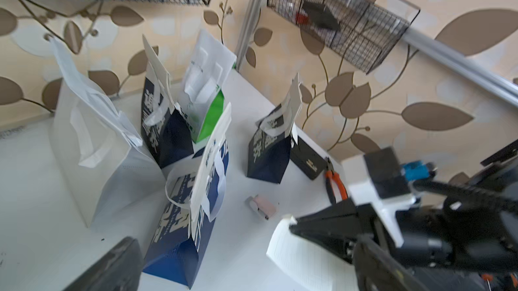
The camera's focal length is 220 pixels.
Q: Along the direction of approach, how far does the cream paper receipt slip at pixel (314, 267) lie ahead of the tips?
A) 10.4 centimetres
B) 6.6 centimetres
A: A) 10.4 centimetres
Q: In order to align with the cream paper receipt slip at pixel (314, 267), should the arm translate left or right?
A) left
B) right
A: B) right
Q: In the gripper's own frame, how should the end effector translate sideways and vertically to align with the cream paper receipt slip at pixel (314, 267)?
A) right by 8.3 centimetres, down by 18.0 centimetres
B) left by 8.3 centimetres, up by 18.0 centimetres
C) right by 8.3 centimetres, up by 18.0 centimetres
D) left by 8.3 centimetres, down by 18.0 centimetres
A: A) right by 8.3 centimetres, down by 18.0 centimetres
